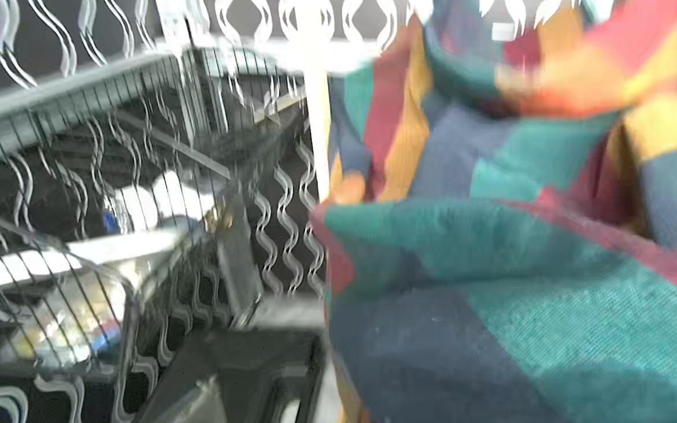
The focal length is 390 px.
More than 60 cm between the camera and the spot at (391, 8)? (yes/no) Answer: no
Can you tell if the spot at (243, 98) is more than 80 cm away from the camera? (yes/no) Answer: no
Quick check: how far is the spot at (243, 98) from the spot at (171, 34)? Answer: The spot at (243, 98) and the spot at (171, 34) are 11.0 cm apart.
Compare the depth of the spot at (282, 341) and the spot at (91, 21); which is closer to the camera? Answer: In this photo, of the spot at (282, 341) and the spot at (91, 21), the one closer to the camera is the spot at (91, 21).
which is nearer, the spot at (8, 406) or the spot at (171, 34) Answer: In this photo, of the spot at (8, 406) and the spot at (171, 34), the one closer to the camera is the spot at (8, 406).
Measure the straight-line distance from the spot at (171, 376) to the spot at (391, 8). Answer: The straight-line distance between the spot at (171, 376) and the spot at (391, 8) is 50.2 cm.
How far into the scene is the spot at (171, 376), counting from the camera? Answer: The spot at (171, 376) sits 52.0 cm from the camera.
